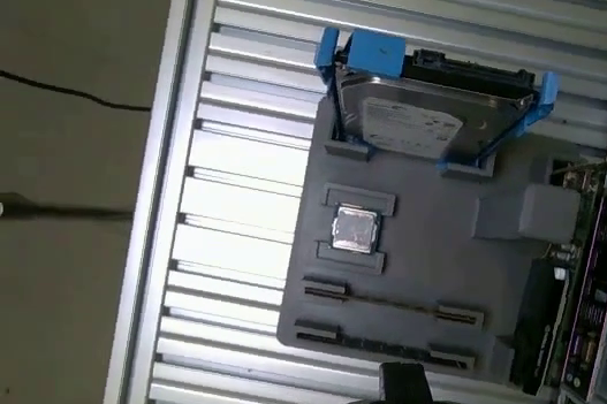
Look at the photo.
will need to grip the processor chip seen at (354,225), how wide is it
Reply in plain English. The processor chip seen at (354,225) measures 0.036 m across.
